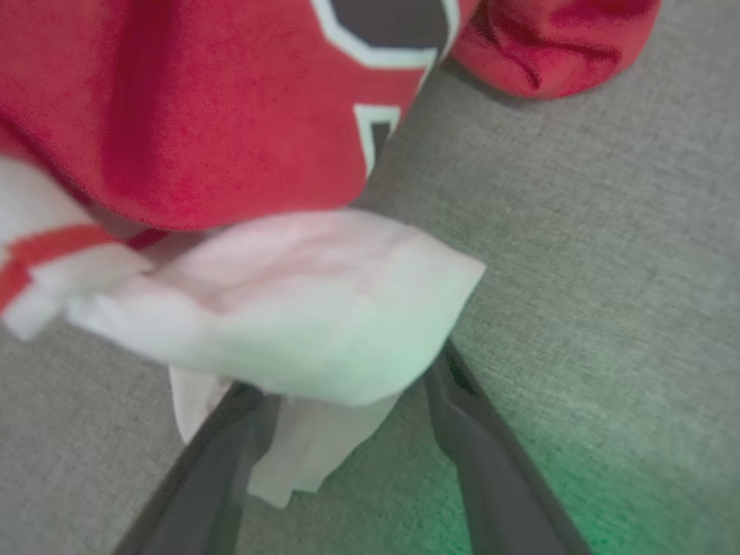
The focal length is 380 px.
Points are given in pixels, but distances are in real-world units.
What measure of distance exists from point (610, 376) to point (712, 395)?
2.4cm

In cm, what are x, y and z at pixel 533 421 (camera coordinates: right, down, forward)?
(3.9, 3.4, 9.3)

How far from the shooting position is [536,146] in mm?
109

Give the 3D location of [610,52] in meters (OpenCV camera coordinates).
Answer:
(0.064, -0.060, 0.104)

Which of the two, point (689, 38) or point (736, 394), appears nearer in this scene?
point (736, 394)

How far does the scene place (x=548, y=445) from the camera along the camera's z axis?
0.302 feet

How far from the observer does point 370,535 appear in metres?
0.091

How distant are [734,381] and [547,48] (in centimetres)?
9.4

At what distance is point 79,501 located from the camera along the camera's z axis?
0.096 m

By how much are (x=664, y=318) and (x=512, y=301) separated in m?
0.036

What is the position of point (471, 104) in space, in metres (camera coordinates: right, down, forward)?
(0.030, -0.050, 0.113)

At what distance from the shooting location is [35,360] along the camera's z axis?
0.105 metres

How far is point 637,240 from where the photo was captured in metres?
0.101

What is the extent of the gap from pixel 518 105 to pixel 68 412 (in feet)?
0.510

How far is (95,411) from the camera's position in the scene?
101 mm

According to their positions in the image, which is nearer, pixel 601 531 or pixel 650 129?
pixel 601 531

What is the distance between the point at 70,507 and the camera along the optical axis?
9.6 cm

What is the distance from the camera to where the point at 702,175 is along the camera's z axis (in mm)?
105

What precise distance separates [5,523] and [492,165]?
0.169 m

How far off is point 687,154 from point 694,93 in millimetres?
22
